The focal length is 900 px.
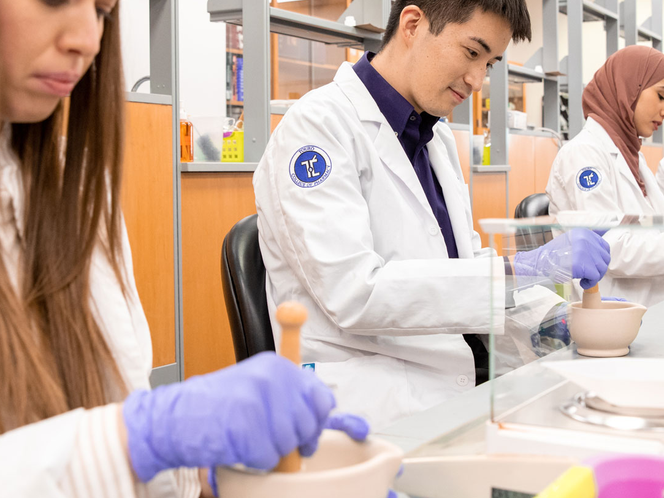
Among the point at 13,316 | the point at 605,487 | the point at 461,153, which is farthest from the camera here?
the point at 461,153

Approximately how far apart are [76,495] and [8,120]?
1.35ft

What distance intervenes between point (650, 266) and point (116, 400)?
1070 millimetres

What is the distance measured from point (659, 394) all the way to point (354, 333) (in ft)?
2.97

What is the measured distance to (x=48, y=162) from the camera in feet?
3.15

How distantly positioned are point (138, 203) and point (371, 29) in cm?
120

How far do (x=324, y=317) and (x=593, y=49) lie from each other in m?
7.56

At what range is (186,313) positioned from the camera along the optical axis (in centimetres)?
276

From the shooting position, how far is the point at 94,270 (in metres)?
1.01

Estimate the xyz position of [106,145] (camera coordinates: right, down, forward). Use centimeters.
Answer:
(-24, -11, 96)

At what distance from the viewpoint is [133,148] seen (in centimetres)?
247

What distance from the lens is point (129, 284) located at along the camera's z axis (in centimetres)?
107

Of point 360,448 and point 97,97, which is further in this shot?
point 97,97

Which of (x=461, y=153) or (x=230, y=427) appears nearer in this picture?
(x=230, y=427)

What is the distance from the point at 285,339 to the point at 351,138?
1061mm

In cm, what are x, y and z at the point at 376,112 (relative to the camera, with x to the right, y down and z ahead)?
(9, -28, 180)

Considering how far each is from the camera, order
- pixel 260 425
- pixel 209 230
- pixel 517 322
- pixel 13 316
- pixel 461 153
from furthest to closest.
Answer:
pixel 461 153
pixel 209 230
pixel 517 322
pixel 13 316
pixel 260 425

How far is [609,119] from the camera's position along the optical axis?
3.09 meters

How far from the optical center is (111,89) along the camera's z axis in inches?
37.6

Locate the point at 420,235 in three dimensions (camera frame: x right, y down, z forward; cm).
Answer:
(18, -3, 181)

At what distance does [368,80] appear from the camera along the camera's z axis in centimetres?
185

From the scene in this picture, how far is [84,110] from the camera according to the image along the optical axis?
96cm
